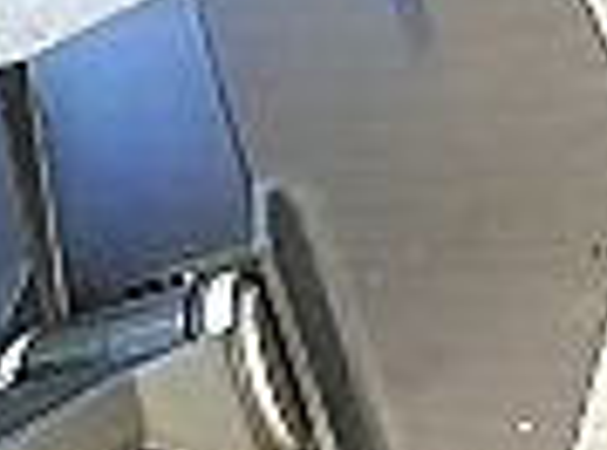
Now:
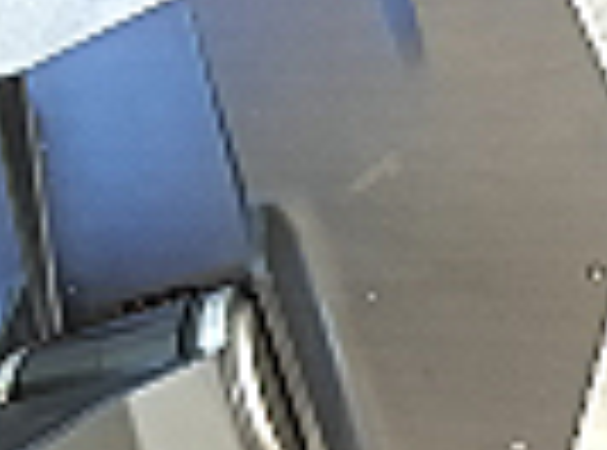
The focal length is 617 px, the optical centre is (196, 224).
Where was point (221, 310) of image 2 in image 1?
[227, 293]
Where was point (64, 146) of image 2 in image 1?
[68, 134]
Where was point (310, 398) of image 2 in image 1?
[317, 383]
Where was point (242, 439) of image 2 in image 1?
[248, 419]
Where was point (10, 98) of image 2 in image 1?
[16, 86]
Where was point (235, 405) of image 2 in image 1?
[242, 386]
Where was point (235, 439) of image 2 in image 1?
[242, 419]
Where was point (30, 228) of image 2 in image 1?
[37, 218]
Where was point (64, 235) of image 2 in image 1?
[71, 223]
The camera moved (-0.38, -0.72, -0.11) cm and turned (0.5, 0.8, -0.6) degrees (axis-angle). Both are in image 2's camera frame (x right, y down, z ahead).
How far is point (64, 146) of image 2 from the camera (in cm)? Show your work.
Same point in image 1: (68, 134)
Lens distortion: small
With the camera's turn undone = (68, 134) rotated by (-0.5, -0.8, 0.6) degrees = (60, 138)
Shift in y = 138 - 146 = -8 px, too small to triangulate
Depth ≈ 54.6 cm
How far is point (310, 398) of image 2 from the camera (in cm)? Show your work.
Same point in image 1: (317, 383)
Lens distortion: small
With the camera's turn undone = (317, 383) rotated by (-0.5, -0.8, 0.6) degrees = (307, 390)
Shift in y = 390 - 398 = -8 px, too small to triangulate
Depth ≈ 37.6 cm
